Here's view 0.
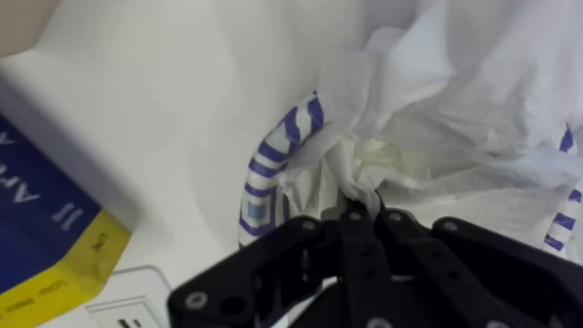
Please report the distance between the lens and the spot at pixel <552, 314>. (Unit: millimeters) 93 mm.
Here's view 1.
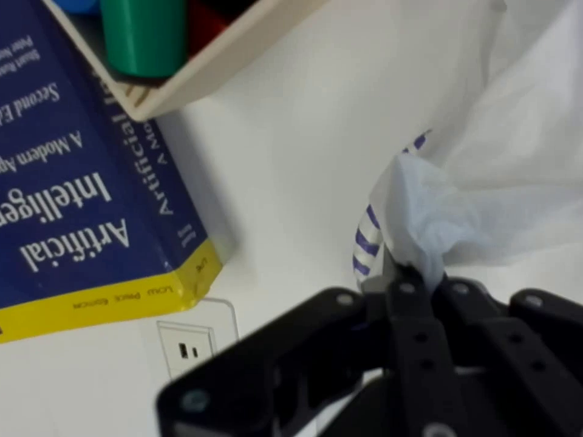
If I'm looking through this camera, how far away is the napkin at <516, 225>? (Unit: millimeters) 146 mm.
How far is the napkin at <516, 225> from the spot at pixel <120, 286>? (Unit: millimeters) 202 mm.
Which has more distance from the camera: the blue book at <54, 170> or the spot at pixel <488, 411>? The blue book at <54, 170>.
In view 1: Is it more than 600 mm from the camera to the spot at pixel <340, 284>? Nope.
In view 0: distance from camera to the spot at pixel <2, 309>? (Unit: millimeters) 154 mm.
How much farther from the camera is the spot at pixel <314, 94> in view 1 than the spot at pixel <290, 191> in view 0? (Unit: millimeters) 53 mm.
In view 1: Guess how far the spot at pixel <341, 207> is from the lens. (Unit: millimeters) 239 mm.
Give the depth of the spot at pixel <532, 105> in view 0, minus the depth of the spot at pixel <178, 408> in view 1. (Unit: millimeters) 63 mm.
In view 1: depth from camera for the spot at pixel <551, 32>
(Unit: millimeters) 141 mm.
